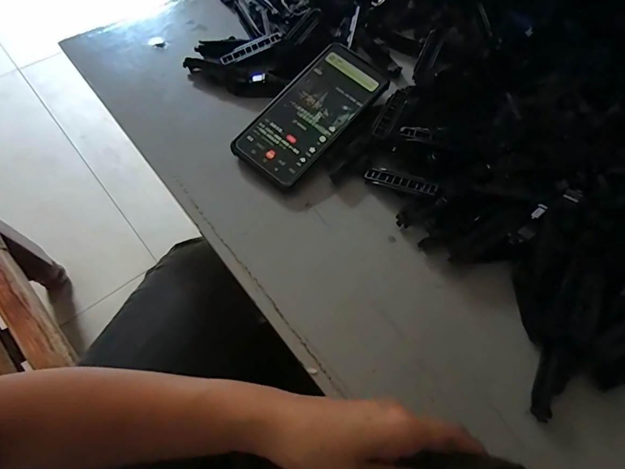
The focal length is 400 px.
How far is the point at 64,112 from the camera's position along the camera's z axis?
120.8cm

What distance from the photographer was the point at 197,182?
40.9 centimetres

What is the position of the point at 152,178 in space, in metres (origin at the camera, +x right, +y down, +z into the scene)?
(-0.426, -0.149, 1.120)

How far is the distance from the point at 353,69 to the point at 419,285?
240 mm

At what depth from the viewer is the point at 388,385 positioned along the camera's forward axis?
1.049 ft

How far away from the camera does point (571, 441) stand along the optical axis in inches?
11.42

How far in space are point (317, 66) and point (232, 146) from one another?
0.416 feet

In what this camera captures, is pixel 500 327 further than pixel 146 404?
Yes

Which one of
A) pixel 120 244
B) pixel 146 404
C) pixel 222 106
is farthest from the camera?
pixel 120 244

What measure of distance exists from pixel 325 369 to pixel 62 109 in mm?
1235

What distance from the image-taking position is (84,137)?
1.172m

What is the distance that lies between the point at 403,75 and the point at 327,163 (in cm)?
16.6

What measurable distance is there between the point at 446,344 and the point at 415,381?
0.139 feet

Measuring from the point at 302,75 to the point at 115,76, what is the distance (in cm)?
22.1

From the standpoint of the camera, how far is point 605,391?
30.1 cm

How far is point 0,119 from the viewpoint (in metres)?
1.238

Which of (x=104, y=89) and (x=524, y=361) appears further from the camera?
(x=104, y=89)

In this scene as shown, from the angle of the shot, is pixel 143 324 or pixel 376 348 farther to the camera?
pixel 143 324

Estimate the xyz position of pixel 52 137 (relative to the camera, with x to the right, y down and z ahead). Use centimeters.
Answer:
(-73.5, -27.5, 121.2)

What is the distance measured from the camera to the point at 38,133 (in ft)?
4.004

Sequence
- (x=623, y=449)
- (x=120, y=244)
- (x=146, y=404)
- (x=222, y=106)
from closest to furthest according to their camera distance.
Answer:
(x=146, y=404) → (x=623, y=449) → (x=222, y=106) → (x=120, y=244)

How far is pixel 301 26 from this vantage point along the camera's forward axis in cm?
48.1

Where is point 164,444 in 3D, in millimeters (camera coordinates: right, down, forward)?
(-92, 132, 261)
